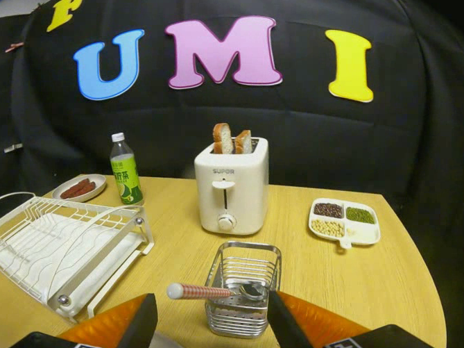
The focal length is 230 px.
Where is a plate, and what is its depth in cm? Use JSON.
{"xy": [98, 178], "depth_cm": 71.6}
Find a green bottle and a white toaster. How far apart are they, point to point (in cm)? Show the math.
Green bottle: pixel (122, 154), depth ~ 49.4 cm
White toaster: pixel (230, 174), depth ~ 37.2 cm
Gap across the image ~ 25.6 cm
Depth gap = 49.4 - 37.2 = 12.2 cm
Straight-line distance = sqrt(gap across the image**2 + depth gap**2) = sqrt(25.6**2 + 12.2**2) = 28.4 cm
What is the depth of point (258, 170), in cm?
37.3
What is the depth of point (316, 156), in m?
0.669
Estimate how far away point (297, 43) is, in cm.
47.8
